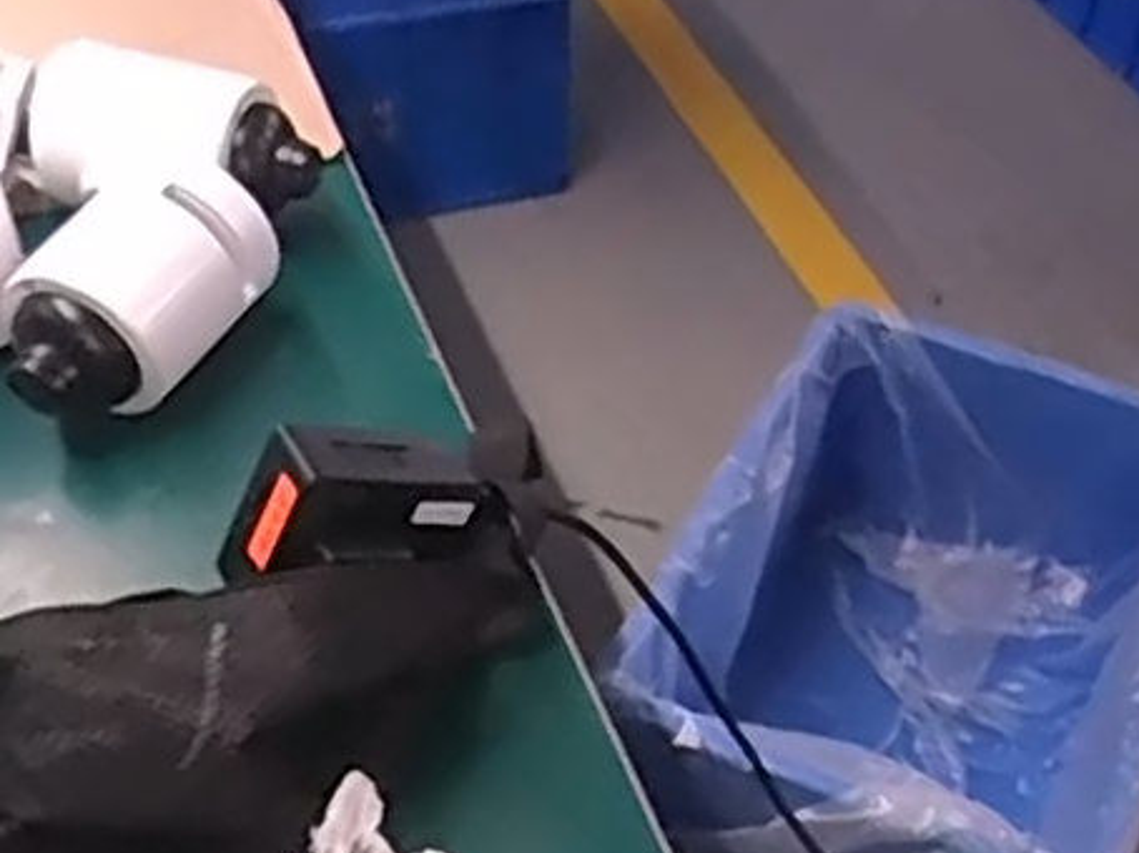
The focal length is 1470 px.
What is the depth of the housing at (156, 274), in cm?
65.1
